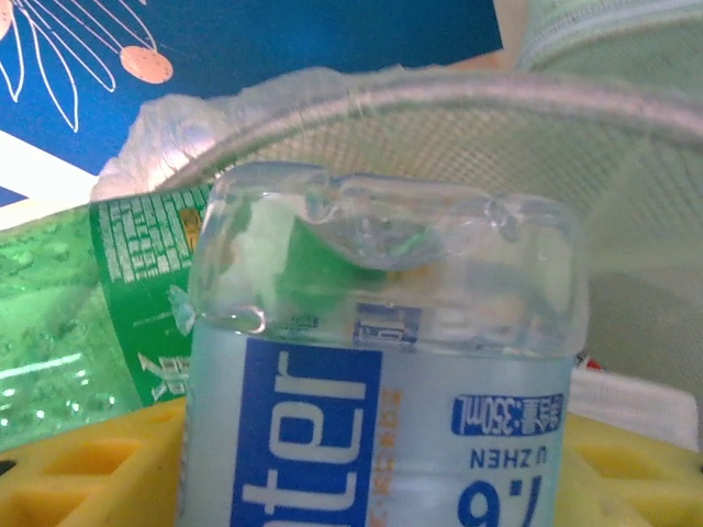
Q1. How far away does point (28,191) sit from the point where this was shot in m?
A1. 0.495

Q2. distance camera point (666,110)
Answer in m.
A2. 0.082

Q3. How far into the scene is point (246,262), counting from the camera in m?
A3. 0.063

